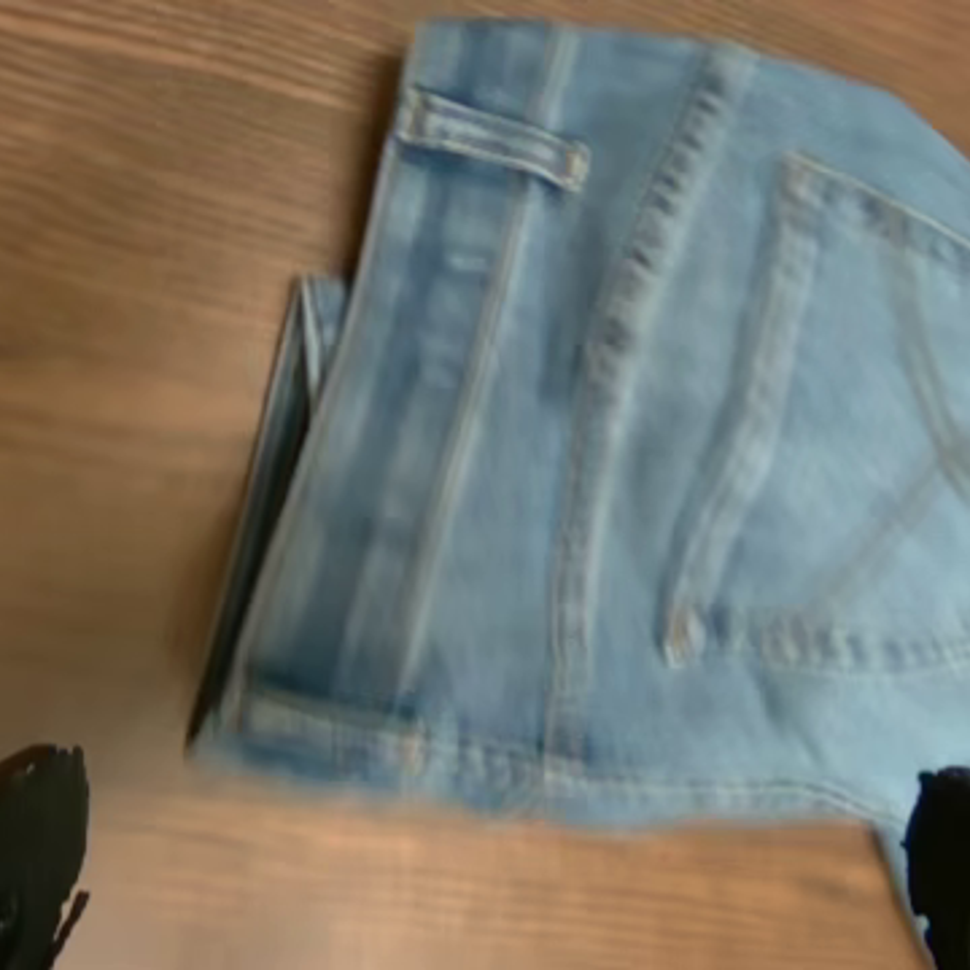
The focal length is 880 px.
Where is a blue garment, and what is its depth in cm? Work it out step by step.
Location: (774, 526)
Opposite edges: (784, 816), (907, 110)
Size in the image = √((907 − 784)² + (816 − 110)²) = 717 px
Actual size ≈ 21.3 cm
Distance from the camera = focal length × actual size / size in the image = 880 × 21.3 / 717 = 26.1 cm
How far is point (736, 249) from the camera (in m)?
0.236
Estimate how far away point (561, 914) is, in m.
0.299
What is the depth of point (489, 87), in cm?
23.0
